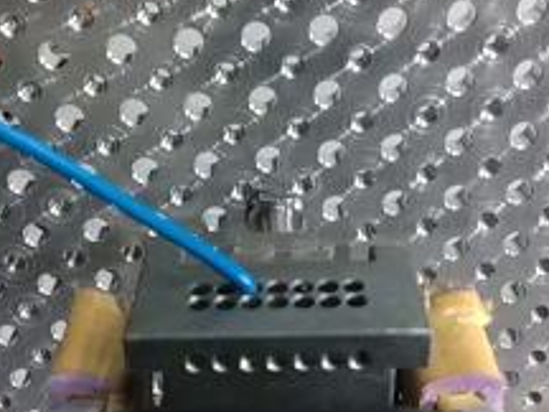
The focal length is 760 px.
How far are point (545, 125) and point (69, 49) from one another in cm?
14.6

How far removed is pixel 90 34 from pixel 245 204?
0.235 ft

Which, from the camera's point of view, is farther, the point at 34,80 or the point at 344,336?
the point at 34,80

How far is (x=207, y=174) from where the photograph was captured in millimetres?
245

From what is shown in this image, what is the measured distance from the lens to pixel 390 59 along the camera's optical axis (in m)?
0.228

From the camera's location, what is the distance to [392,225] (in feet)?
0.835

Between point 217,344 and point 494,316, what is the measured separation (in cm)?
19.4

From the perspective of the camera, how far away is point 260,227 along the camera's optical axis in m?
0.248

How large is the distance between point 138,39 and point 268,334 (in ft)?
0.476

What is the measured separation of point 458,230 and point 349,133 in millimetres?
52

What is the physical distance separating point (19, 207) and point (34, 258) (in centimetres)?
2.0

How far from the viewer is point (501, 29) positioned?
0.735 ft

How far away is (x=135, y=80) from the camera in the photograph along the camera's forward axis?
22.9 centimetres

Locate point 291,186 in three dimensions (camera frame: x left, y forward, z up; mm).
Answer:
(-5, 247, 6)

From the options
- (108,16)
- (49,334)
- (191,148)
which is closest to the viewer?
(108,16)

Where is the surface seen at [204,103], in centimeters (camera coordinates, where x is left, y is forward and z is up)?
(2.1, 23.4, 3.2)

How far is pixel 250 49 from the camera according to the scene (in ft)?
0.740

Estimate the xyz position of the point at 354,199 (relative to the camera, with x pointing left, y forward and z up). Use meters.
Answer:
(-0.026, 0.250, 0.002)

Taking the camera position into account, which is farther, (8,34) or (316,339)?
(8,34)

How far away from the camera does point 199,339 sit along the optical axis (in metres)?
0.100

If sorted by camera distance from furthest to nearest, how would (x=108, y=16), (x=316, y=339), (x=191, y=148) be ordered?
1. (x=191, y=148)
2. (x=108, y=16)
3. (x=316, y=339)

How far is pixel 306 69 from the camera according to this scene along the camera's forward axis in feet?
0.750

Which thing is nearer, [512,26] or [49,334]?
[512,26]
